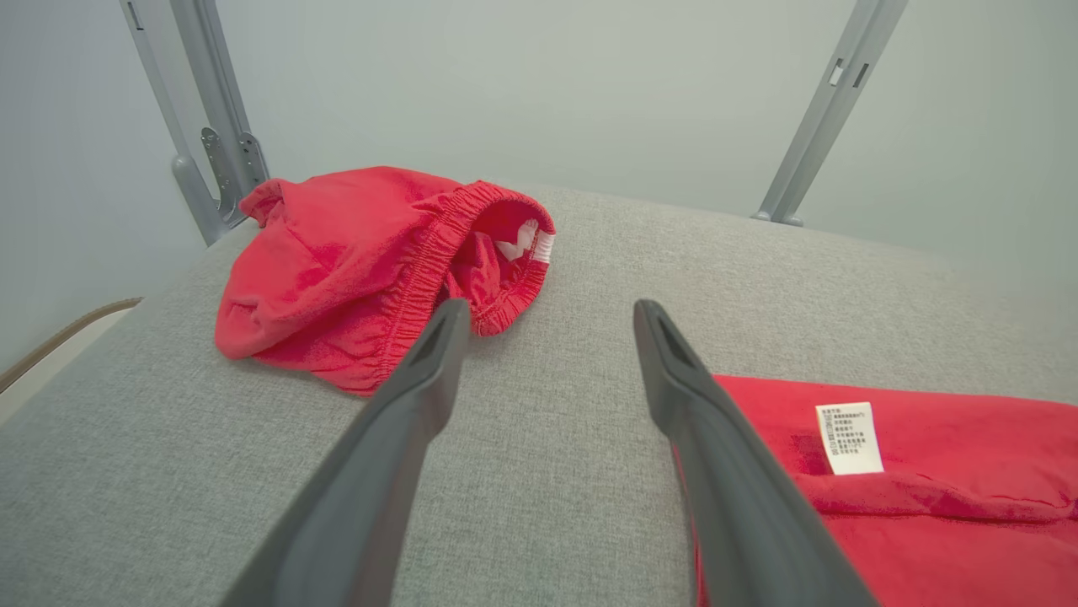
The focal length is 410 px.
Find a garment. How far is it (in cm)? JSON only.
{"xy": [383, 239], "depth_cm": 20.4}
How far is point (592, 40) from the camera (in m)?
0.617
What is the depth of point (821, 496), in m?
0.191
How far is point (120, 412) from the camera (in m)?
0.204
